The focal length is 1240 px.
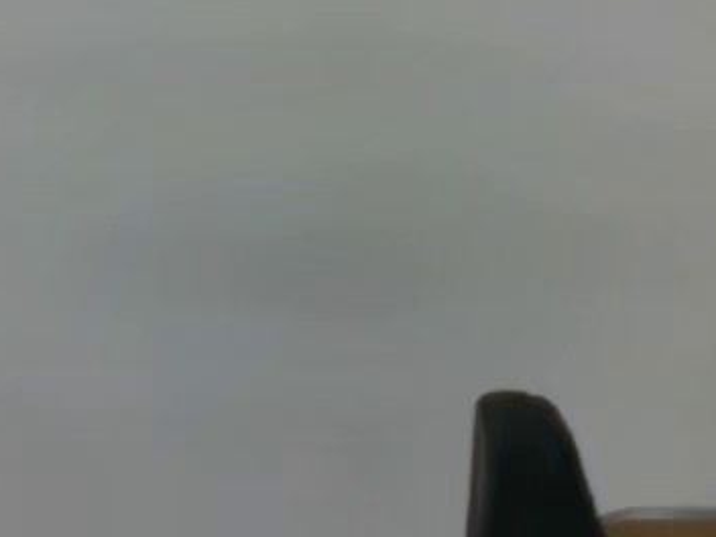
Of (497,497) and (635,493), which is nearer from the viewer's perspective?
(497,497)

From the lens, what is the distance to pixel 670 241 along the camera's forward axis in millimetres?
523

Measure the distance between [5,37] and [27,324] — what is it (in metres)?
0.140

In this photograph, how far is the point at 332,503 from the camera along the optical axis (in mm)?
477

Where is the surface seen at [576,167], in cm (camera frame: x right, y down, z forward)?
(9.3, -4.3, 53.5)

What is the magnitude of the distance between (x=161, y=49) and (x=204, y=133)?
4.8 centimetres

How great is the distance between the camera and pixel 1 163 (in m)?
0.529

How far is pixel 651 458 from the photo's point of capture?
487mm

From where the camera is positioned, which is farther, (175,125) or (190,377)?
(175,125)

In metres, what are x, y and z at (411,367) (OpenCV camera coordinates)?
(0.021, 0.039, 0.498)

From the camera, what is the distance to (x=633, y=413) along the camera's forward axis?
1.620 feet

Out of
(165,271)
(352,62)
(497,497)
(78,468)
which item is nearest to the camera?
(497,497)

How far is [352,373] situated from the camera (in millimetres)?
497

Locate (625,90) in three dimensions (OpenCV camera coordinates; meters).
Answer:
(0.117, -0.078, 0.550)

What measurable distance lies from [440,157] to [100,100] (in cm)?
15.1

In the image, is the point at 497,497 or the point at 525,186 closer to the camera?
the point at 497,497

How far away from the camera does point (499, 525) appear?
0.100m

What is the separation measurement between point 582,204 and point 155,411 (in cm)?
19.7

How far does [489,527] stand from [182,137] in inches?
17.77

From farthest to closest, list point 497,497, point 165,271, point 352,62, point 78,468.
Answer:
point 352,62 > point 165,271 > point 78,468 > point 497,497

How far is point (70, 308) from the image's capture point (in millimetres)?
504

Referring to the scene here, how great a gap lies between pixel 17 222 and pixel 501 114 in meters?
0.213

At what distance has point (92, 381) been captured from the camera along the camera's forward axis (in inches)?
19.39
